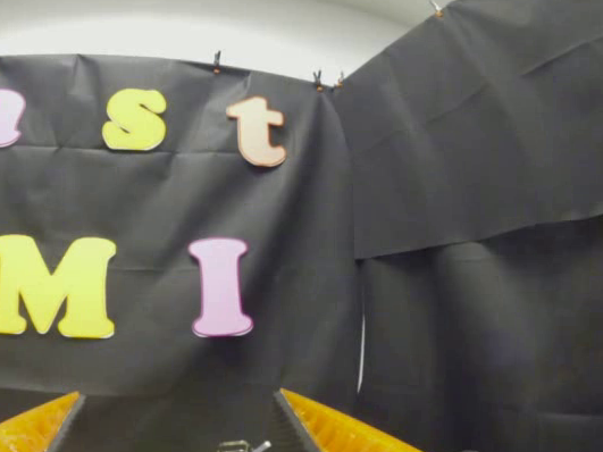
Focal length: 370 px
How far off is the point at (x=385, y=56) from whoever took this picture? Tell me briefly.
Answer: About 111.7 cm.
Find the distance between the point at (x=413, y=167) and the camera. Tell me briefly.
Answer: Roughly 101.3 cm.
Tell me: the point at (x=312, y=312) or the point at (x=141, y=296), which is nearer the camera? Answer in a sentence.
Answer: The point at (x=141, y=296) is nearer.
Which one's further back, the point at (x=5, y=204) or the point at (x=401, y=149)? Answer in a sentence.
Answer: It's the point at (x=401, y=149).
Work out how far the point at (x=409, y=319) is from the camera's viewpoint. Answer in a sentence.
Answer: It's 96.5 cm away.
